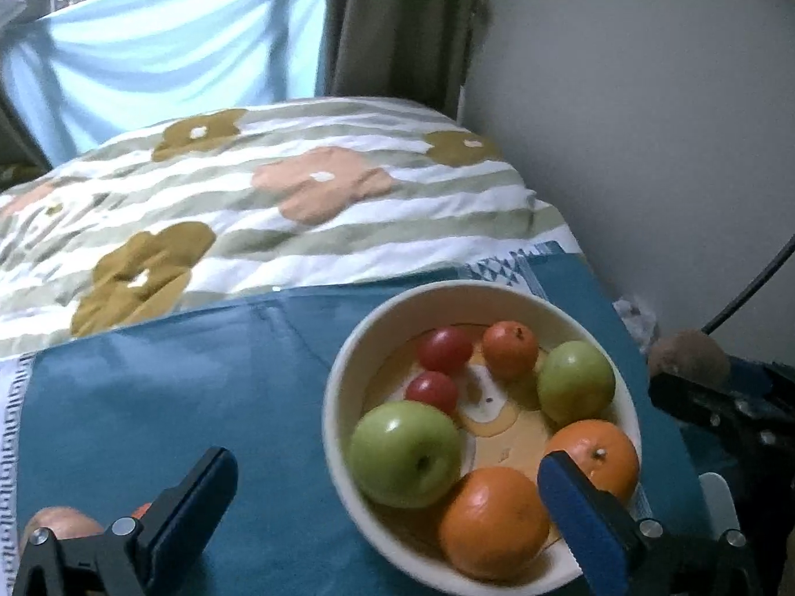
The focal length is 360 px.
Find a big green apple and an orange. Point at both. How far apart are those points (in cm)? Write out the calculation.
Big green apple: at (403, 453), depth ≈ 14.7 cm
Orange: at (492, 521), depth ≈ 13.8 cm
Difference across the image ≈ 4.9 cm
Depth difference = 14.7 - 13.8 = 0.9 cm
Distance = sqrt(difference across the image^2 + depth difference^2) = sqrt(4.9^2 + 0.9^2) = 5.0 cm
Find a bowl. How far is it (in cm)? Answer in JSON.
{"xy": [345, 364], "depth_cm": 19.4}
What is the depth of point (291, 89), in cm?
108.7
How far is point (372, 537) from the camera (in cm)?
14.5
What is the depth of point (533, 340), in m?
0.22
